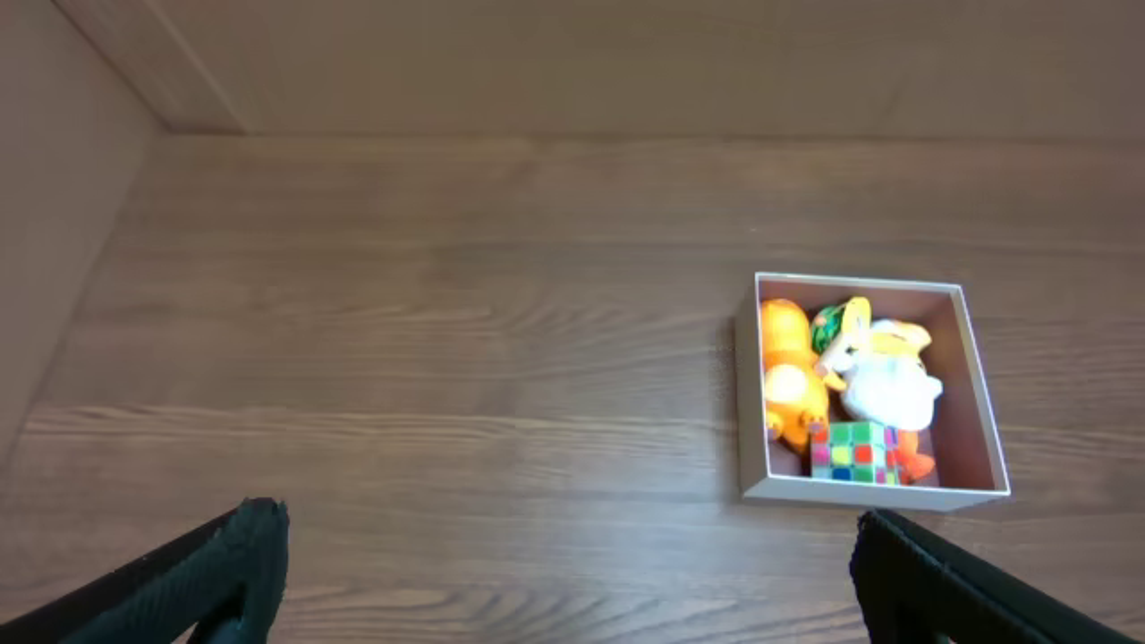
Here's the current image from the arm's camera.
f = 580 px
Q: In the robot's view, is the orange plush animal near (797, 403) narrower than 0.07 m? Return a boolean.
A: True
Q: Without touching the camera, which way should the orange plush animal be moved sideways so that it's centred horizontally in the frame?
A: Left.
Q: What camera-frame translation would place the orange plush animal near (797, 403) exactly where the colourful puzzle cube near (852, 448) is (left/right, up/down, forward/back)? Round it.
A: Right: 0.04 m; down: 0.04 m; back: 0.02 m.
